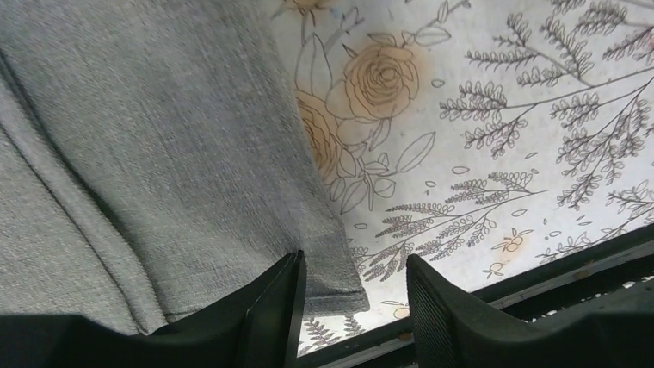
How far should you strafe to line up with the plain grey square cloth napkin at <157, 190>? 7.4 cm left, approximately.
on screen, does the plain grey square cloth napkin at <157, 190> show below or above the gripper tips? The plain grey square cloth napkin at <157, 190> appears above the gripper tips in the camera image.
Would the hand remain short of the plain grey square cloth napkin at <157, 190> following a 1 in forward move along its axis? Nope
